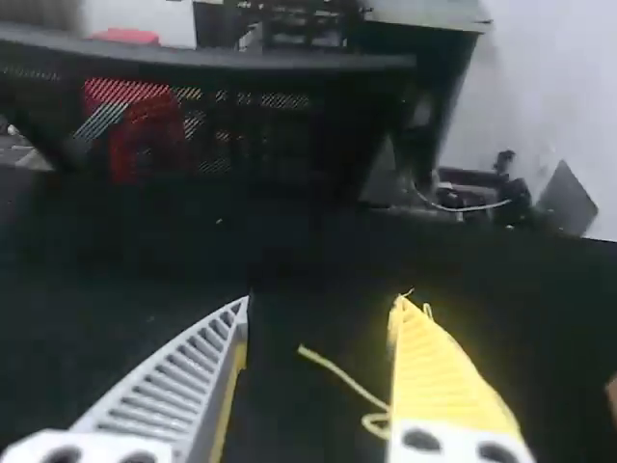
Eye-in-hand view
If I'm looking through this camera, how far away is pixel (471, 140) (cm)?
181.6 cm.

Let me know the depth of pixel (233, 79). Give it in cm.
46.8 cm.

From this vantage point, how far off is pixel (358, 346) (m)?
0.386 m.

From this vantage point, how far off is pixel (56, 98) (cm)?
52.8 cm.

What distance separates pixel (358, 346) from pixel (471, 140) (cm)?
164.4 cm.

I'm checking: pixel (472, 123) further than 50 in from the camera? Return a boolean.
True

